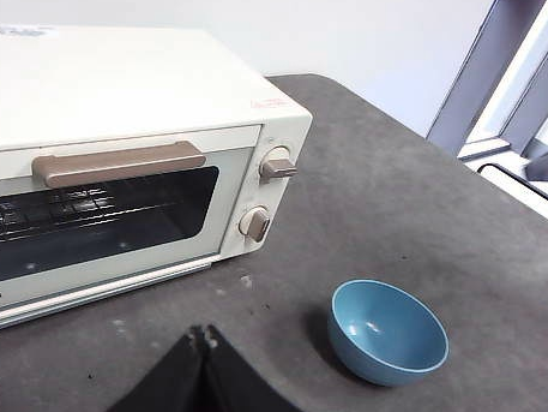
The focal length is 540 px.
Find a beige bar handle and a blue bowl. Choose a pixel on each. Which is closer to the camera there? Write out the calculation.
Beige bar handle: pixel (92, 167), depth ≈ 39.5 cm
Blue bowl: pixel (386, 335), depth ≈ 59.6 cm
Comparison: 39.5 < 59.6
Closer: beige bar handle
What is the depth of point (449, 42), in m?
1.551
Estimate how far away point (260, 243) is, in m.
0.637
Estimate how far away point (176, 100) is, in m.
0.488
